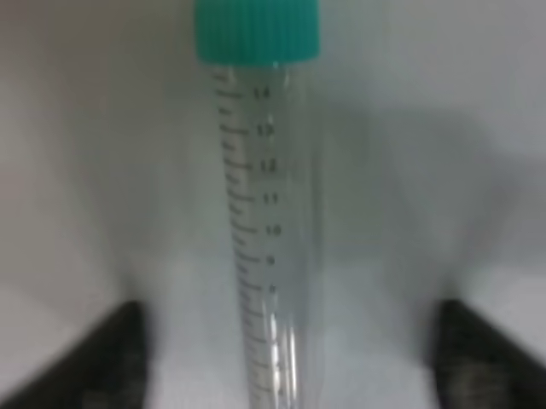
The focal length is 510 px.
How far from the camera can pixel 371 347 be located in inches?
4.59

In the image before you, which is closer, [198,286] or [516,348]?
[516,348]

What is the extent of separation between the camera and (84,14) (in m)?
0.10

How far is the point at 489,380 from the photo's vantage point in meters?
0.09

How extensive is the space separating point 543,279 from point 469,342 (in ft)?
0.08

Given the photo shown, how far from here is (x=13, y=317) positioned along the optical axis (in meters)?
0.12

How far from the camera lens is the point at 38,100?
0.10 m

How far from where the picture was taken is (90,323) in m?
0.12

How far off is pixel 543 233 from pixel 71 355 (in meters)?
0.09

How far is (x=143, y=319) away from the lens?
11.0 cm

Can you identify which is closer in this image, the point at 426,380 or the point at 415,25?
the point at 415,25

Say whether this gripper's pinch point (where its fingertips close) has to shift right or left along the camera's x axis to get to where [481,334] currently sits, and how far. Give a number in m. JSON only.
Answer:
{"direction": "right", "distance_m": 0.035}

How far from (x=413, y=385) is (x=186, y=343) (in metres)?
0.05

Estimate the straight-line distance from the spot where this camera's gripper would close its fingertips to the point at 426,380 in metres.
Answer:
0.03

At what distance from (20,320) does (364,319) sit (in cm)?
7.7

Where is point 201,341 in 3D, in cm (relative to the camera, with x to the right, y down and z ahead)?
(-1.6, 3.1, 11.9)

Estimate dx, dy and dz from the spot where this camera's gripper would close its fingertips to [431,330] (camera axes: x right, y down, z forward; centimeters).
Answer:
(3.1, -0.3, -0.4)

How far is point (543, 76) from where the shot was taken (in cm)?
9.7

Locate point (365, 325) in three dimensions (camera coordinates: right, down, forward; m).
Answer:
(0.021, 0.026, 0.115)

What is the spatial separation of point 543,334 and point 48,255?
0.11 m

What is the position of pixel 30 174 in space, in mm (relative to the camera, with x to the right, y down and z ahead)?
(-49, -7, 106)

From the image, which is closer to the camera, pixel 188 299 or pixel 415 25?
pixel 415 25

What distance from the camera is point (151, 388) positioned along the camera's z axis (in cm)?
11.5
